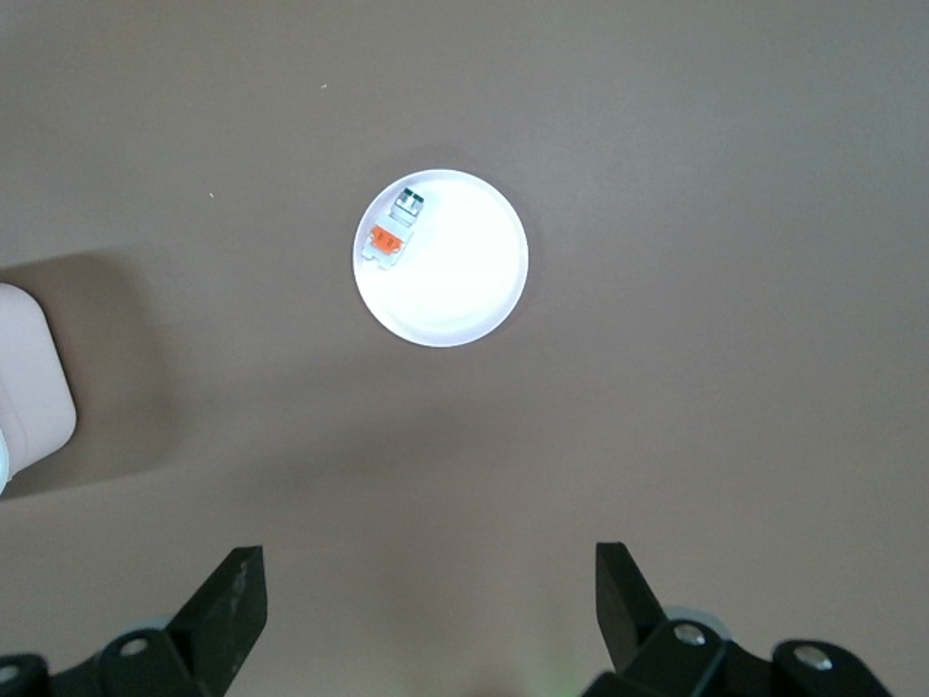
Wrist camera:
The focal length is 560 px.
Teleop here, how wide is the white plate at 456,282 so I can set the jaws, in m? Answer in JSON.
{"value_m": 0.183}
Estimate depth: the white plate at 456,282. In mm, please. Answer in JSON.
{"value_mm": 608}
